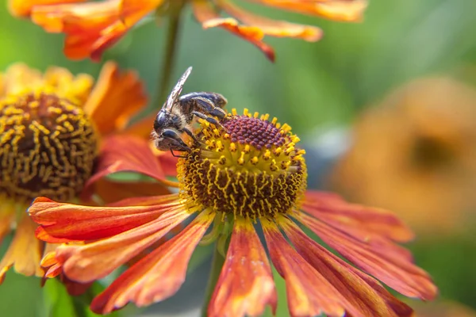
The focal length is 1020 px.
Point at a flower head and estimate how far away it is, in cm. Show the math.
Location: (232, 208)
Edges: (29, 211), (429, 278)
Size in pixels = √((429 − 29)² + (278 − 211)²) = 406 px
True size ≈ 5.5 cm
Distance = focal length × true size / size in pixels = 1020 × 5.5 / 406 = 13.8 cm
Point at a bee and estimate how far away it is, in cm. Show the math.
Location: (185, 116)
Edges: (155, 143), (216, 93)
Size in pixels = √((216 − 155)² + (143 − 93)²) = 79 px
True size ≈ 1.1 cm
Distance = focal length × true size / size in pixels = 1020 × 1.1 / 79 = 14.2 cm
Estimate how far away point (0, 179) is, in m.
0.149
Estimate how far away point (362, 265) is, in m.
0.140
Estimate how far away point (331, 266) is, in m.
0.136
